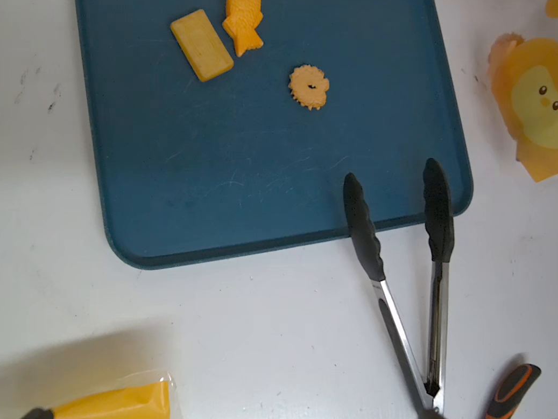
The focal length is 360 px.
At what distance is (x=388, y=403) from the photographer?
0.352m

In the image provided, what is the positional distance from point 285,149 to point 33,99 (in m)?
0.218

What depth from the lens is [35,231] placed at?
0.255 meters

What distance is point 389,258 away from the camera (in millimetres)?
377

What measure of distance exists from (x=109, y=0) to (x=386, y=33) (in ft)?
0.941

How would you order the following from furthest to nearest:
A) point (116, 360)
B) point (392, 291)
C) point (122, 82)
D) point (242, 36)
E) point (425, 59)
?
1. point (425, 59)
2. point (392, 291)
3. point (242, 36)
4. point (122, 82)
5. point (116, 360)

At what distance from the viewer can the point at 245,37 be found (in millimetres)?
338

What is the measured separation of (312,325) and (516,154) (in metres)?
0.320

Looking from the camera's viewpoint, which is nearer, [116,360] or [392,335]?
[116,360]

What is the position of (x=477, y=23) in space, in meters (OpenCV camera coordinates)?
(0.236, -0.211, 0.480)

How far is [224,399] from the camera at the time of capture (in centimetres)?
29.2

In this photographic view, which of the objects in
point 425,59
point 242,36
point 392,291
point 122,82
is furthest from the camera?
point 425,59

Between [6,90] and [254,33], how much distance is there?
217mm

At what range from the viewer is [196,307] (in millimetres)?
294

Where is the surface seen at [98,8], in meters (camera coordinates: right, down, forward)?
(-0.157, -0.162, 0.299)

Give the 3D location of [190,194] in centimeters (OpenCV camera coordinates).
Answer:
(-7.8, -1.2, 30.4)

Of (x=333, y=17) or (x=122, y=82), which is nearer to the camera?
(x=122, y=82)

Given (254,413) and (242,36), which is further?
(242,36)

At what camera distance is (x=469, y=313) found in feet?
1.333

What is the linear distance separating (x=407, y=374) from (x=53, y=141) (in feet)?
1.223

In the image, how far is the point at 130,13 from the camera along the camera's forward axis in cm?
30.9

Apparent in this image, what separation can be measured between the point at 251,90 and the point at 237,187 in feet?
0.292

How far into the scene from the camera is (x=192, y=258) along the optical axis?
29.7cm
